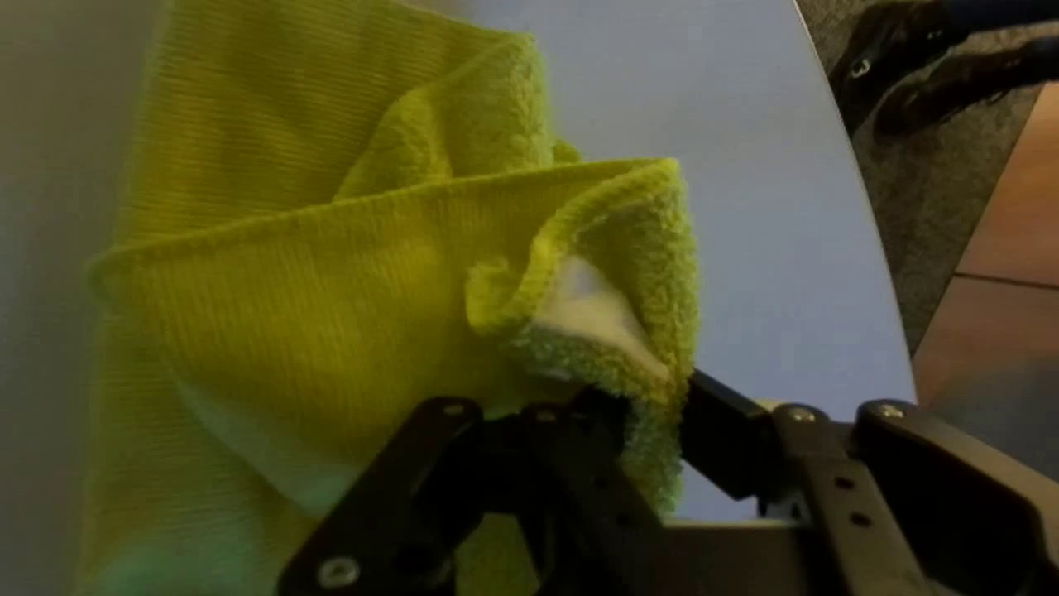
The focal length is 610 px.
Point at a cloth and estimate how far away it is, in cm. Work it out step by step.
Position in the image: (332, 290)
Opposite edges: (98, 298), (697, 298)
Apparent span = 697 - 98 = 599 px
Physical span ≈ 13.3 cm
Depth = focal length * physical span / apparent span = 610 * 13.3 / 599 = 13.5 cm
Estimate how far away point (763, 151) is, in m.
0.224
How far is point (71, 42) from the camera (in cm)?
14.4
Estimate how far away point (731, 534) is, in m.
0.090
